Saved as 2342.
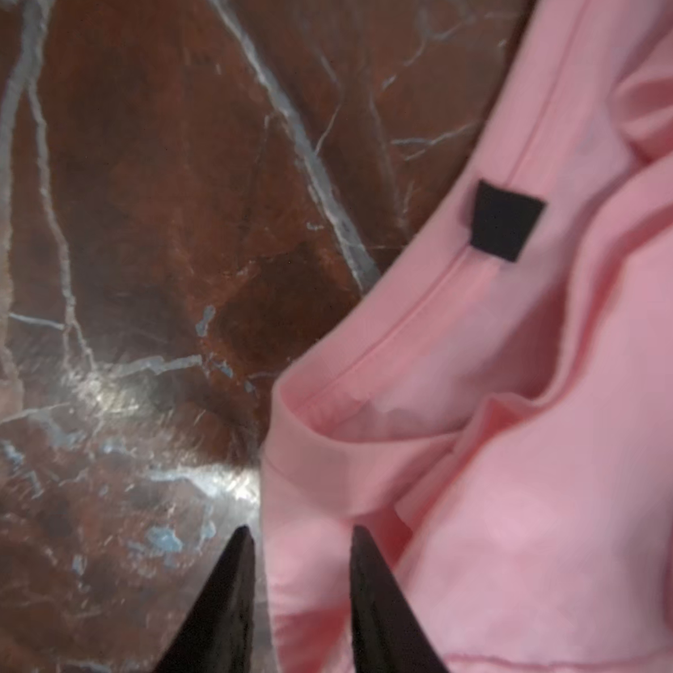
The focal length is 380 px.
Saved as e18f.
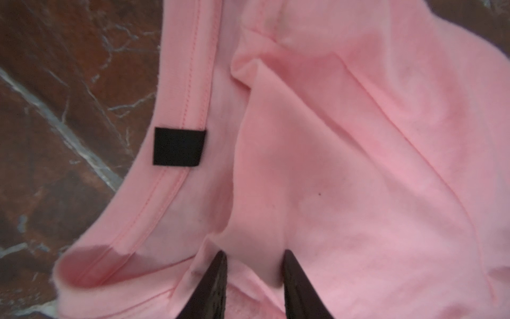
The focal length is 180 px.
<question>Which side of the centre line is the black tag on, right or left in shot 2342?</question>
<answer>right</answer>
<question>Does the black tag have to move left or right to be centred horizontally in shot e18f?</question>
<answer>right</answer>
